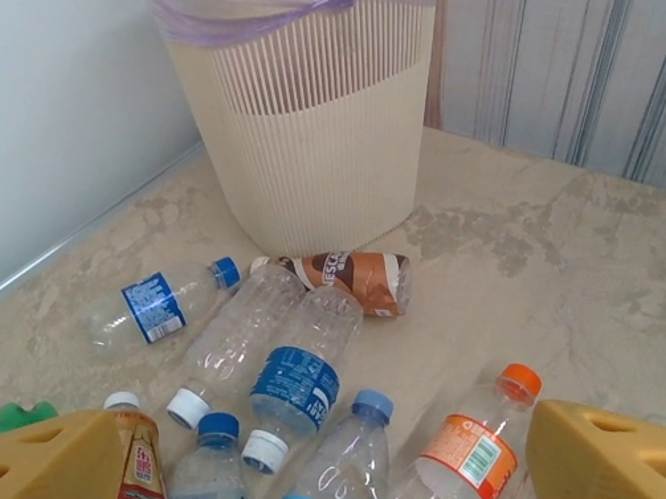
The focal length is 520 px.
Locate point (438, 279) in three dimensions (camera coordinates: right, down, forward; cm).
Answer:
(11.0, 3.2, 54.4)

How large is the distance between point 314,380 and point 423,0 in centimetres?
32.4

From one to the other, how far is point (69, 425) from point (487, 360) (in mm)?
435

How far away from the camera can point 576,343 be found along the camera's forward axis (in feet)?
1.56

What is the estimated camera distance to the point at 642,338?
1.556 ft

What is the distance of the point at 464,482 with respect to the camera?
13.52 inches

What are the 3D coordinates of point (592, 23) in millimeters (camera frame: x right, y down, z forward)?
(309, -269, 614)

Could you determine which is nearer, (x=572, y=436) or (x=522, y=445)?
(x=572, y=436)

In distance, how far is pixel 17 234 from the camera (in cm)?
67.4

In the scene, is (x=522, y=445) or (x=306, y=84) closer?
(x=522, y=445)

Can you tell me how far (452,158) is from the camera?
0.70 meters

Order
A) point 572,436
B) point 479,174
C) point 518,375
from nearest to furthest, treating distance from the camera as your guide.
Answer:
point 572,436 → point 518,375 → point 479,174

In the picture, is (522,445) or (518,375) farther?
(518,375)

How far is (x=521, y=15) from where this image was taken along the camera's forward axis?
2.148 feet

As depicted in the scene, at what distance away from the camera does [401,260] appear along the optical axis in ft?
1.59

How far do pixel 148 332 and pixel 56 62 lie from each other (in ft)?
1.27

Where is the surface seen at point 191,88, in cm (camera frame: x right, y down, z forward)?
(-13.3, -15.1, 47.5)

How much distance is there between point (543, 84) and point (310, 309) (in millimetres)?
468

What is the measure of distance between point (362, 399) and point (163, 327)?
8.37 inches

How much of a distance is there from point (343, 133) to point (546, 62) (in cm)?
37.0

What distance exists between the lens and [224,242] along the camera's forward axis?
614 millimetres

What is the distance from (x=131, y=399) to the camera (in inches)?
17.50

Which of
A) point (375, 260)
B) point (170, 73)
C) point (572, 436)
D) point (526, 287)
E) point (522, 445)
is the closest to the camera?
point (572, 436)
